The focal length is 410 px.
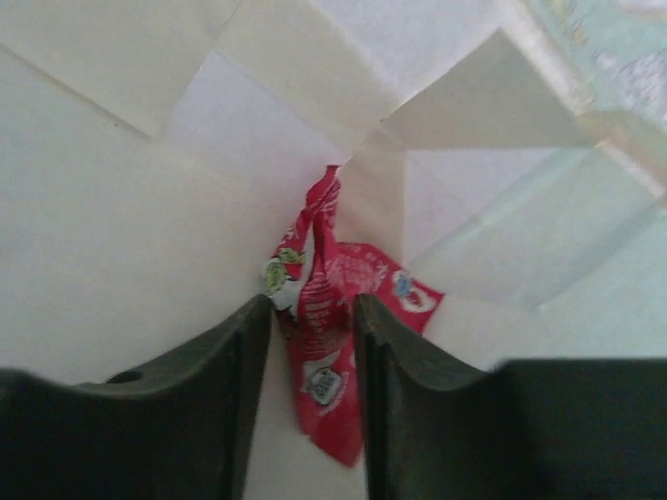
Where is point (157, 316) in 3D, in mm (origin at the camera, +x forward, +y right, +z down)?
(136, -59, 21)

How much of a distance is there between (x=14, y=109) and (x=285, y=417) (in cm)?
13.9

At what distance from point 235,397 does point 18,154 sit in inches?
3.89

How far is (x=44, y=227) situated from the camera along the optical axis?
0.119m

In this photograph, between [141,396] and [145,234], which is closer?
[141,396]

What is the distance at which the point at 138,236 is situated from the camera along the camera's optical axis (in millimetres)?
141

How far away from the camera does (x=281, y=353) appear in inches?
6.67

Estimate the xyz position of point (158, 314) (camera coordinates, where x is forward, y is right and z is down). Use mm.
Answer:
(137, -59, 20)

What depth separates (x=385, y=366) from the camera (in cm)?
8.3

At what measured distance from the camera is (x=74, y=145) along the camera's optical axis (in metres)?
0.135

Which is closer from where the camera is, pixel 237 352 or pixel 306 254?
pixel 237 352

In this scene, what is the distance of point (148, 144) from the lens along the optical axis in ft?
0.517

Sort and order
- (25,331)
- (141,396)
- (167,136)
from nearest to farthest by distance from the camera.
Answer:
(141,396), (25,331), (167,136)

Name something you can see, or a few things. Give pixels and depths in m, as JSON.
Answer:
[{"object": "red snack packet", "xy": [330, 365], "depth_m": 0.153}]

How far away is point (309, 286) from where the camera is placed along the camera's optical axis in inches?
5.68

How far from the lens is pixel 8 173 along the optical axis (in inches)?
4.60

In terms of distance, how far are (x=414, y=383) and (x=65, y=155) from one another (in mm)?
131

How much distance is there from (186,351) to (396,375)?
46 millimetres
